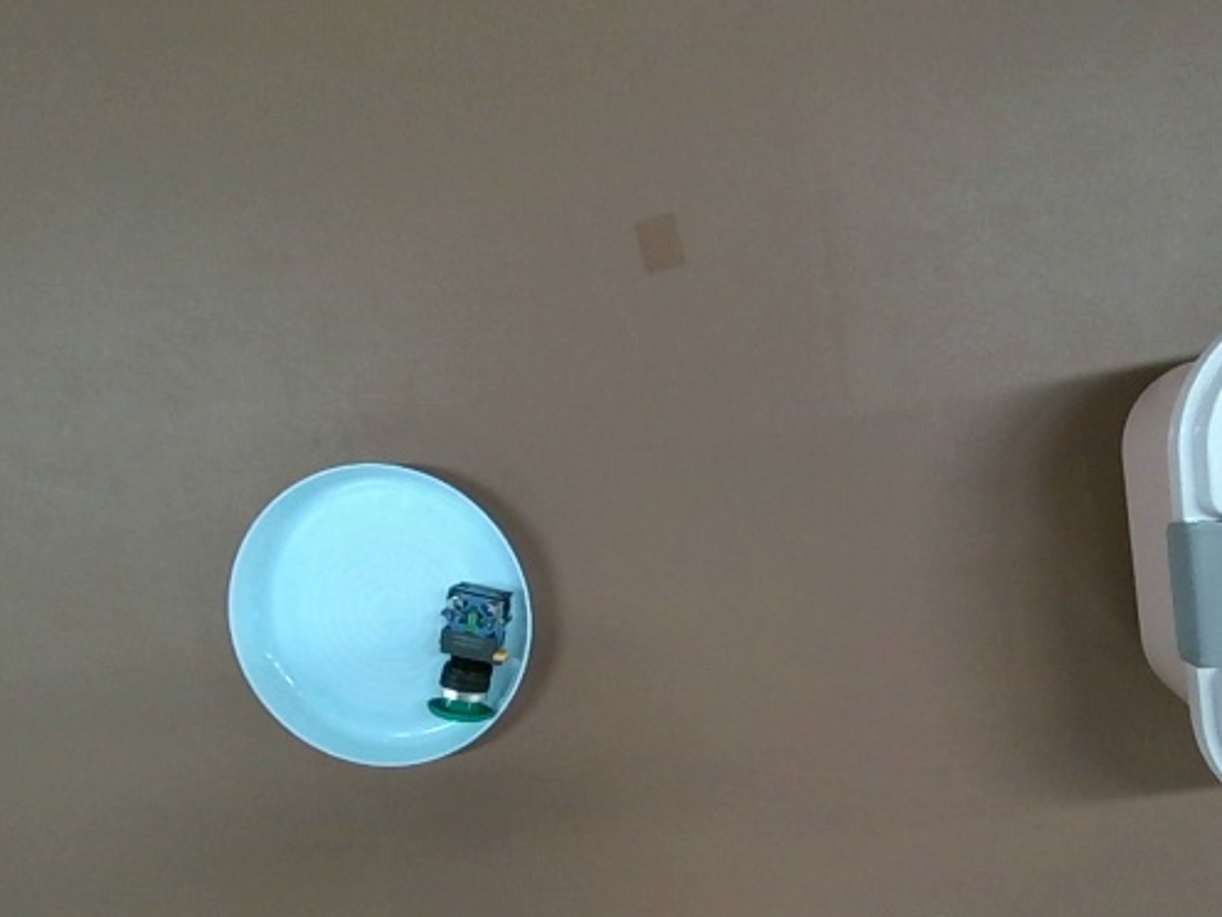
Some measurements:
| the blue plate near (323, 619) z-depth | 58.7 cm |
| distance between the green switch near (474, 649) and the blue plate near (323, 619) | 10.6 cm |
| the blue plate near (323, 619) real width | 18.7 cm |
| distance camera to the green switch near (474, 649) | 55.8 cm |
